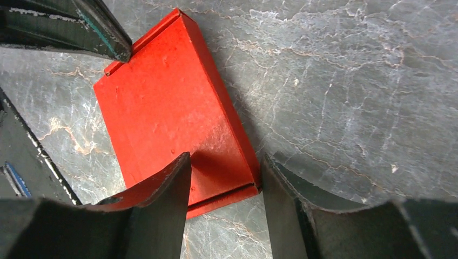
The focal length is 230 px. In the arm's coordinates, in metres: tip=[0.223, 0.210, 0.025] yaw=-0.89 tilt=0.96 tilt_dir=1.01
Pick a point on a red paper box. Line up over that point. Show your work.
Red paper box: pixel (169, 113)
Where the gripper would land: (225, 156)
Offset right in the image: about -0.039 m
Offset up in the image: about 0.028 m
Image right, in the arm's axes = (cos(yaw), sin(yaw)) = (cos(-0.89), sin(-0.89)) = (0.629, -0.777)
Image up, in the arm's axes = (-sin(yaw), cos(yaw)) = (0.777, 0.629)
Move = offset right * image right + offset up * image up = -0.039 * (0.629, -0.777) + 0.028 * (0.777, 0.629) = (-0.003, 0.048) m
New position = tip + move = (0.223, 0.210) + (-0.003, 0.048) = (0.220, 0.258) m
Length of the move = sqrt((-0.003)^2 + 0.048^2) = 0.048 m
Lined up before moving (within 0.02 m)? 0.048 >= 0.02, so no
